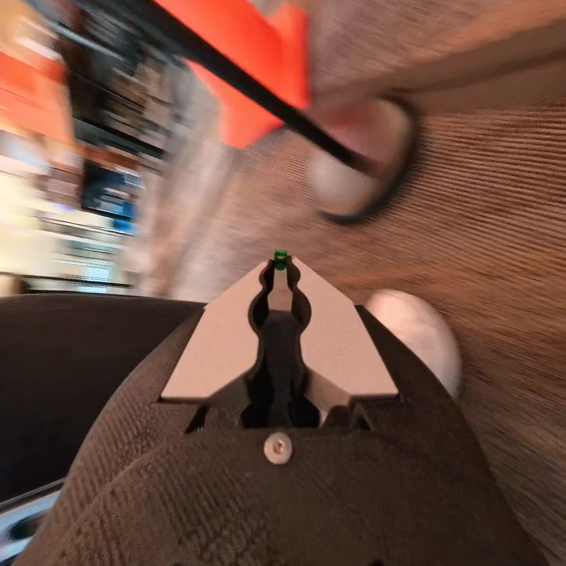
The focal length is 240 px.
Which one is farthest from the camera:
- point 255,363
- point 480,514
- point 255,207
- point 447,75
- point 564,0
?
point 255,207

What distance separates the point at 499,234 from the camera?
1.013ft

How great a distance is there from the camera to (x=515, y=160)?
0.303m

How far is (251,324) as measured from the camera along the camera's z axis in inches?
3.46

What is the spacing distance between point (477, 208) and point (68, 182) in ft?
13.198

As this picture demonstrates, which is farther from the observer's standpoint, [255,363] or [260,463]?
[255,363]

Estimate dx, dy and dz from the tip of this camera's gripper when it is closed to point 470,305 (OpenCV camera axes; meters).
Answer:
(0.260, 0.045, 0.174)

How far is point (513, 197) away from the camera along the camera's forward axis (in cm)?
30.2

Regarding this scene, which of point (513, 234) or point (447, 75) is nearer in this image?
point (513, 234)

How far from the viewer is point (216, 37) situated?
56.2 centimetres

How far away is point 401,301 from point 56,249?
14.922 ft

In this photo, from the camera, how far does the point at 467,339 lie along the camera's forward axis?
1.076 feet

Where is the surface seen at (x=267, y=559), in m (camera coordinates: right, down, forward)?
(-0.002, 0.043, 0.037)

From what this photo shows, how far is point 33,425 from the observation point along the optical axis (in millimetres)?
178

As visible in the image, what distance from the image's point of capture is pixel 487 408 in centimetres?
31.0

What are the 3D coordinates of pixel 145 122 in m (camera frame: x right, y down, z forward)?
(-1.382, -1.613, 2.386)

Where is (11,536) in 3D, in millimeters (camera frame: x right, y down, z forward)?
(-149, 139, 130)

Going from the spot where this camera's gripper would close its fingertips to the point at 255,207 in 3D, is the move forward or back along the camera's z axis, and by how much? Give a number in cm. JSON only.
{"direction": "forward", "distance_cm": 68.9}

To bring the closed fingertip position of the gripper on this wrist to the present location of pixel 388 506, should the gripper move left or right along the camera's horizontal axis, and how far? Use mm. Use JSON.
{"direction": "right", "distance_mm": 20}

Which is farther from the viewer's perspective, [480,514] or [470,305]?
[470,305]

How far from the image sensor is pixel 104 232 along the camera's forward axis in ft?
11.747

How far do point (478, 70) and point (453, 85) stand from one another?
1.23 inches

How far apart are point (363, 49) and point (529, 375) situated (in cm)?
66.5

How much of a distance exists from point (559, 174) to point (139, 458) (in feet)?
1.454

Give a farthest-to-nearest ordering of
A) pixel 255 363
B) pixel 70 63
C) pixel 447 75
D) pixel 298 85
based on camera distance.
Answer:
pixel 70 63 → pixel 298 85 → pixel 447 75 → pixel 255 363

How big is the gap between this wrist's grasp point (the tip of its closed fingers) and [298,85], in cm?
69.6

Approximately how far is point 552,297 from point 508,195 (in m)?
0.136
